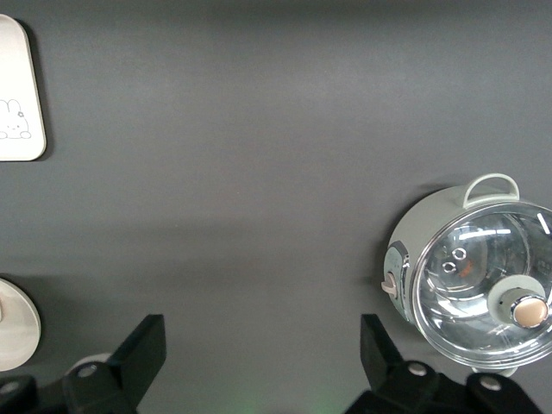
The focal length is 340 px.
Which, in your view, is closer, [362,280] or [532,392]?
[362,280]

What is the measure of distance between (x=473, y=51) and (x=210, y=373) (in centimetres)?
72.0

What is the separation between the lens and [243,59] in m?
0.52

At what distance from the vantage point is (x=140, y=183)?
1.860 ft

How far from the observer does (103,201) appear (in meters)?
0.58

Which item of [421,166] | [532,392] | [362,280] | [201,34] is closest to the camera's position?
[201,34]

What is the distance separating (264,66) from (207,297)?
40.9cm

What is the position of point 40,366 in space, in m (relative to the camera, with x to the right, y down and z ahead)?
(-0.475, 0.315, 0.660)

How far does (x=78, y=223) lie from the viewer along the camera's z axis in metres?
0.59

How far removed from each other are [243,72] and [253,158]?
13.3 centimetres

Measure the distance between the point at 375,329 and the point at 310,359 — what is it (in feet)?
1.83

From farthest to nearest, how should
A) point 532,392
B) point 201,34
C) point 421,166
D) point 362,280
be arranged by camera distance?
1. point 532,392
2. point 362,280
3. point 421,166
4. point 201,34

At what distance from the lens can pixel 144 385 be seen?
0.13 m

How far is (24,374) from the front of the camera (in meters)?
0.67

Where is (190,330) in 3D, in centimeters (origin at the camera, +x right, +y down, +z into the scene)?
(-16.7, 23.2, 62.9)

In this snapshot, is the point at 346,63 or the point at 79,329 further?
the point at 79,329

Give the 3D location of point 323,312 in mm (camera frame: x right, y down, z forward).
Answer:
(82, 191, 610)

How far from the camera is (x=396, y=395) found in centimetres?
8.8

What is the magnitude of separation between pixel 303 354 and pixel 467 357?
28.1cm

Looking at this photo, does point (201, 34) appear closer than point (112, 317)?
Yes

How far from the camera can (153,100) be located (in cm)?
53.5

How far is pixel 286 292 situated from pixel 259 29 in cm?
43.8

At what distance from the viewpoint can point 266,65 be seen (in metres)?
0.52
